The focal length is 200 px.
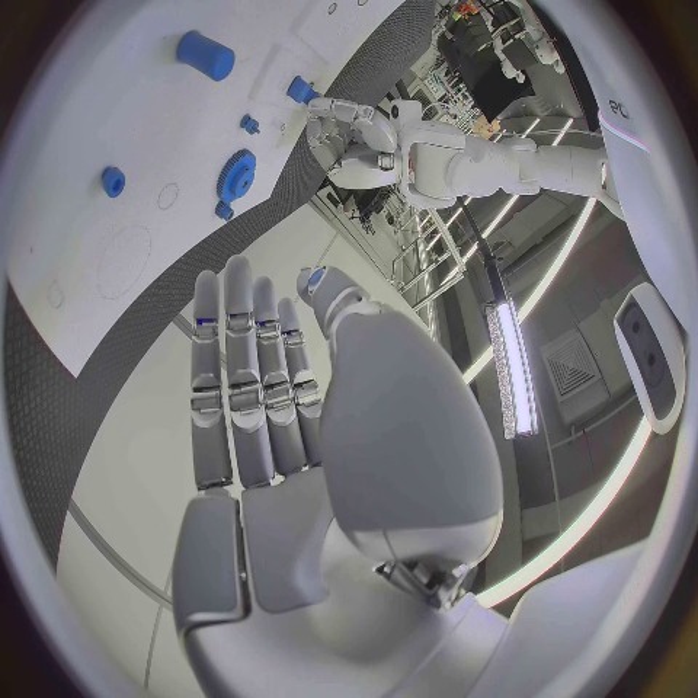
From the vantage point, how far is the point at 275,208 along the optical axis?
0.421m

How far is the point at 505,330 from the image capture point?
0.476 m

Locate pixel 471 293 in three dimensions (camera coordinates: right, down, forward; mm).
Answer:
(1640, -556, 2120)

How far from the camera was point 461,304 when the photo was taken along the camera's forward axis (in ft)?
7.293

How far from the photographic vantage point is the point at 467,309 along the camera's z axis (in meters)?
2.127

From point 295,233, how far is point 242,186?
824 mm

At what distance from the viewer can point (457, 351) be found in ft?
6.875

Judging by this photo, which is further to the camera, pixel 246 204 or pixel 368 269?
pixel 368 269

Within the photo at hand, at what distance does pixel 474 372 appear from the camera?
1437 mm

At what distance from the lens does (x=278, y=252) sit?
34.83 inches

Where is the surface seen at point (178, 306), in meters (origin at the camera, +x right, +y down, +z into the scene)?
(-0.280, -0.058, 0.265)

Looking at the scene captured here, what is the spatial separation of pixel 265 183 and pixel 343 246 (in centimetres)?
84.5

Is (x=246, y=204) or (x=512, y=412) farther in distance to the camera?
(x=512, y=412)

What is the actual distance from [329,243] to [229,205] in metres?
0.917

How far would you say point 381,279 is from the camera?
116.4cm

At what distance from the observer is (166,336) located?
497 millimetres

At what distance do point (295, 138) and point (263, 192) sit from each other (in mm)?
97

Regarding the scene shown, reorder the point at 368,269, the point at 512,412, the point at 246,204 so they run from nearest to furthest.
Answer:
the point at 246,204, the point at 512,412, the point at 368,269

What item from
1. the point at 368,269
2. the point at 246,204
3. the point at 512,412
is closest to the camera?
the point at 246,204

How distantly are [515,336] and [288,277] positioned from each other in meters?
0.934

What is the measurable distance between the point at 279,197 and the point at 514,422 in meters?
0.757

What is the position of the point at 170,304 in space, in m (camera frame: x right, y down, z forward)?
(-0.270, -0.055, 0.238)
